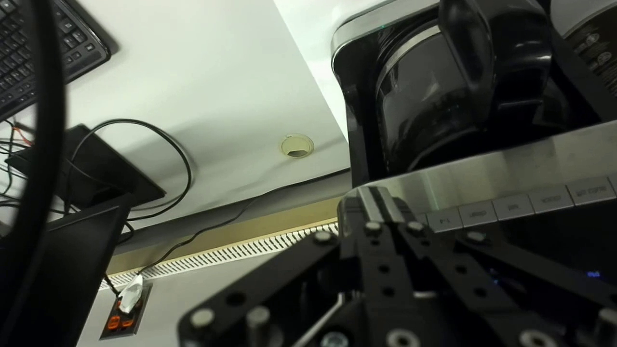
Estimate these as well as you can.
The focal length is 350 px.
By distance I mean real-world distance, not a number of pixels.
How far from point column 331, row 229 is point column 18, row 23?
608 mm.
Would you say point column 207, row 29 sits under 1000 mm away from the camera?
Yes.
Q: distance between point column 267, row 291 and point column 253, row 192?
778 mm.
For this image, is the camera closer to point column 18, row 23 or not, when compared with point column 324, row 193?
Yes.
